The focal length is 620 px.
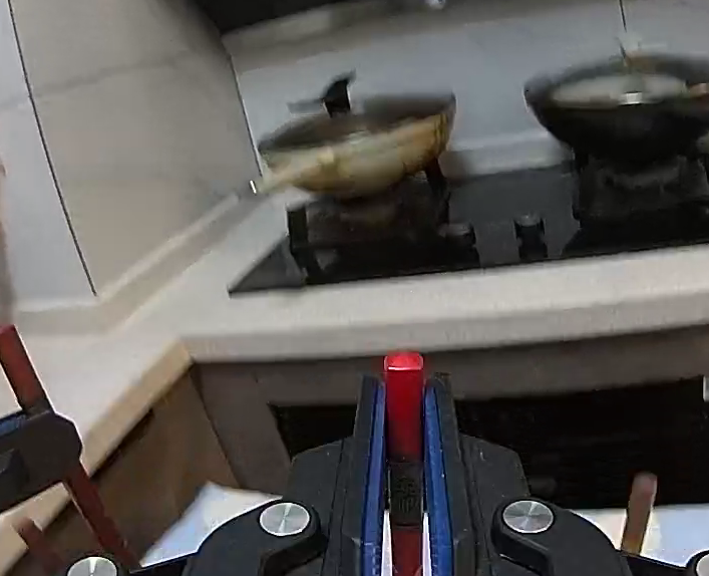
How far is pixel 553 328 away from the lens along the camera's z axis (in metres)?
0.647

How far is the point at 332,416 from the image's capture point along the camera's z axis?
812 millimetres

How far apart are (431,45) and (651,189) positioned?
1.718 feet

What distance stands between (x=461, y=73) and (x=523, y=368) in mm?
656

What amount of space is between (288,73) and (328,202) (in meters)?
0.367

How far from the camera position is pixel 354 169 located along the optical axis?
0.862 m

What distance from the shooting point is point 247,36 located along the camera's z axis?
116.3cm

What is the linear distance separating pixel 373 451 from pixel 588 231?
2.455 ft

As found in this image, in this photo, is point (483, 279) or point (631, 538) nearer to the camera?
point (631, 538)

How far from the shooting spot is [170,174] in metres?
1.037

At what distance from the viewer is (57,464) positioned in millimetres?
146

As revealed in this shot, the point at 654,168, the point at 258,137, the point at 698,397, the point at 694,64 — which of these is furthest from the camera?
the point at 258,137

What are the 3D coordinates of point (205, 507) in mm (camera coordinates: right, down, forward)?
(-145, 210, 559)

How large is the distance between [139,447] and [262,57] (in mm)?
838

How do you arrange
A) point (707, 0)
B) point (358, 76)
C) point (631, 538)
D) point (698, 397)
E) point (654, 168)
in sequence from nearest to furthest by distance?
point (631, 538)
point (698, 397)
point (654, 168)
point (707, 0)
point (358, 76)

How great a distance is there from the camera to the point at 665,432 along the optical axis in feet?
2.231

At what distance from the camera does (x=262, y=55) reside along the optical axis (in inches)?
47.93

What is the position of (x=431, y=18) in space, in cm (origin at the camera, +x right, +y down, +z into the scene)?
(14.0, -50.5, 108.7)

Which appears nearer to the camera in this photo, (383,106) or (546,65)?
(383,106)

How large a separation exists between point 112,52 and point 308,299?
1.684 feet

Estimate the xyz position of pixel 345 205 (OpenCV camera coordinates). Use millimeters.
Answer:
(-15, -132, 995)

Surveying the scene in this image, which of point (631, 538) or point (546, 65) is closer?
point (631, 538)

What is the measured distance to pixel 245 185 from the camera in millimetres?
1278
